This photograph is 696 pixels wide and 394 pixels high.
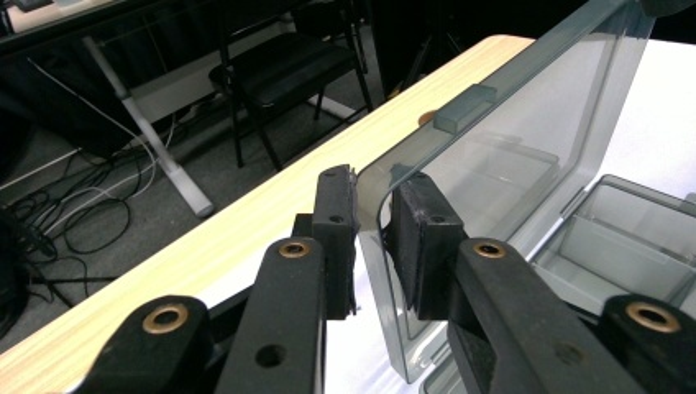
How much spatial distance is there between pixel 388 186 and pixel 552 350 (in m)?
0.058

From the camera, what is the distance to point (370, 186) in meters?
0.102

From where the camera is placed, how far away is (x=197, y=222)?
4.312 ft

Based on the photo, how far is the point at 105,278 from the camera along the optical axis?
1190 mm

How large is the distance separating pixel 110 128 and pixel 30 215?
49.7cm

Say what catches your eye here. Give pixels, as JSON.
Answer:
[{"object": "lid", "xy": [527, 138]}]

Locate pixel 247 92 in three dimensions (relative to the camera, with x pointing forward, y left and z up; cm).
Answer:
(105.9, 30.0, 31.1)

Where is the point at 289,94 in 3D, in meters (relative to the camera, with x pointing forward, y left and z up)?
(1.068, 0.174, 0.308)

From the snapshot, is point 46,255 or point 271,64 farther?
point 46,255

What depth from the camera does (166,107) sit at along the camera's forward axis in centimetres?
141.3

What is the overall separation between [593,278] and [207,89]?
5.000ft

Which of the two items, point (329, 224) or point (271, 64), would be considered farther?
point (271, 64)

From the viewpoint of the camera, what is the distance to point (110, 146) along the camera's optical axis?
1640mm

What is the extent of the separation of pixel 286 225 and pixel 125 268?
1.138m

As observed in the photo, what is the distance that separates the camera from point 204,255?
339 millimetres

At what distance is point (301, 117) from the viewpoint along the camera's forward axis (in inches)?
68.91

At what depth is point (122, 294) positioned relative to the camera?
0.322m

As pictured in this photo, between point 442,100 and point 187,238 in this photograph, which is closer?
point 187,238
